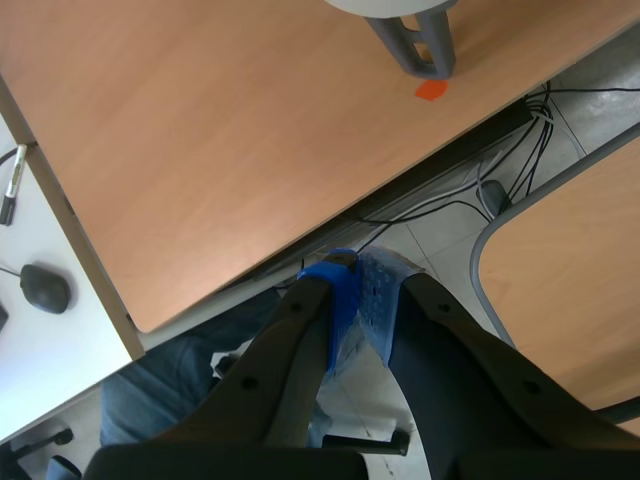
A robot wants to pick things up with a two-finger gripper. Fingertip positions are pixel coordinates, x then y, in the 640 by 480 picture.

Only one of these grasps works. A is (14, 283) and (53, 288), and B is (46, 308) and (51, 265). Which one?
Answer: B

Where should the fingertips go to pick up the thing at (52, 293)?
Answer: [[52, 317], [64, 268]]

